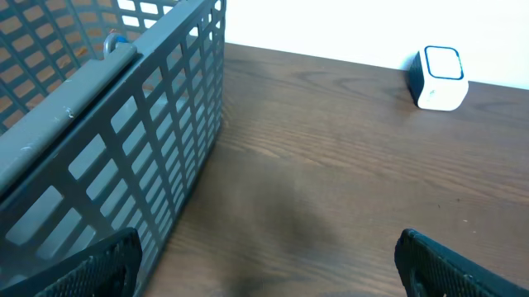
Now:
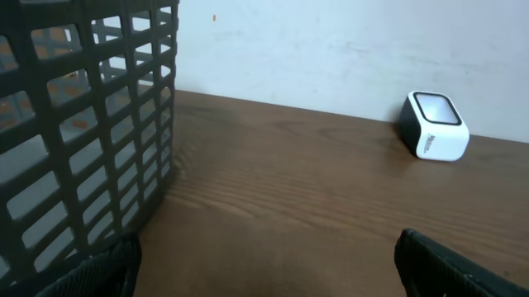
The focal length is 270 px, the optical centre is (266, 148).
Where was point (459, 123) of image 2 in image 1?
[461, 77]
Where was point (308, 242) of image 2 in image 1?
[318, 175]
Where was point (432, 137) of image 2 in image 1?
[433, 91]
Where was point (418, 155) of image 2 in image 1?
[419, 106]
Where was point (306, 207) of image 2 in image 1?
[318, 150]
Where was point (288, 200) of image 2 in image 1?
[306, 144]
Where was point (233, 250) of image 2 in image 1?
[266, 180]
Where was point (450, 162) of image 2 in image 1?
[447, 112]
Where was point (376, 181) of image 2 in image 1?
[377, 129]
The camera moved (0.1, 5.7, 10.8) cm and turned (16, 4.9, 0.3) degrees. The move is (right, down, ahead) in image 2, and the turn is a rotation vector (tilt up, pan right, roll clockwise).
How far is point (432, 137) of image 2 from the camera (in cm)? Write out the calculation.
Match in image 1: (433, 91)
Lens distortion: small
With the camera's turn undone = (433, 91) rotated by (-16, -4.9, -0.3) degrees = (400, 167)
Shift in x = 400 - 432 = -32 px
Pixels from centre = 400 - 266 = 134 px
Depth = (focal length * move right - pixels from centre * move ahead) / shift = (270 * 0.1 - 134 * 10.8) / (-32) = (27 - 1447.2) / (-32) = -1420.2 / (-32) = 44.4 cm
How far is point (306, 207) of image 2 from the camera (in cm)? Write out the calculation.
Match in image 1: (318, 150)
Lens distortion: small
With the camera's turn undone = (318, 150) rotated by (-16, -4.9, -0.3) degrees = (296, 227)
Shift in y = 227 - 207 = 20 px
Pixels from centre = 227 - 148 = 79 px
Depth = (focal length * move down - pixels from centre * move ahead) / shift = (270 * 5.7 - 79 * 10.8) / 20 = (1539 - 853.2) / 20 = 685.8 / 20 = 34.3 cm
